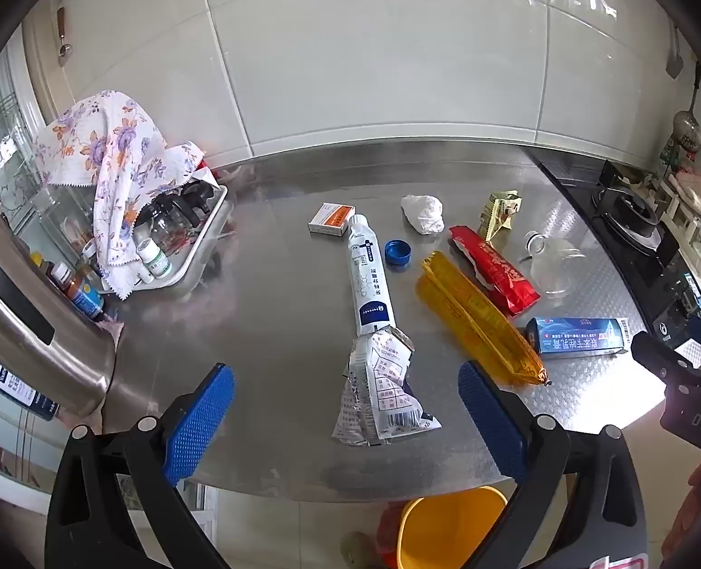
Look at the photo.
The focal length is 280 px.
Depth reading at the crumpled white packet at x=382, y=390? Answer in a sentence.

The camera's distance to the crumpled white packet at x=382, y=390 comes out to 0.184 m.

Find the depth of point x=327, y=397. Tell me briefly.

Judging by eye, point x=327, y=397 is 0.243 m from the camera.

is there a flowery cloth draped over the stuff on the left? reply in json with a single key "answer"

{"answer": "yes"}

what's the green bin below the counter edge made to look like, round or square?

it's yellow-orange, not green, and looks round

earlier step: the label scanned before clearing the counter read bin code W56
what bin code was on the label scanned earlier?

W56

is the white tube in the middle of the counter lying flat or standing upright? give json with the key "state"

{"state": "lying flat"}

